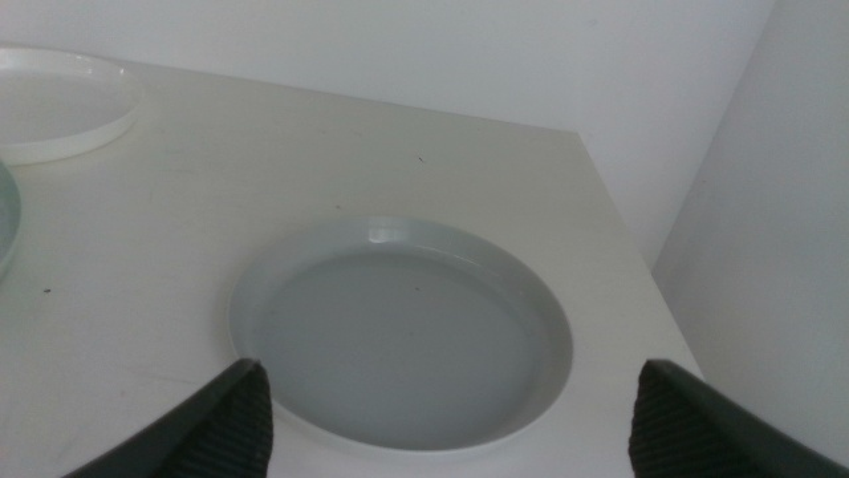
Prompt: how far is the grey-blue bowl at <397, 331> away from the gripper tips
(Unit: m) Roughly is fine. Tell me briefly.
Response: The grey-blue bowl at <397, 331> is located 0.22 m from the end effector's fingertips.

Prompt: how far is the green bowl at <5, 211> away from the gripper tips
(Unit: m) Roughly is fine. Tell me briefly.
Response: The green bowl at <5, 211> is located 0.37 m from the end effector's fingertips.

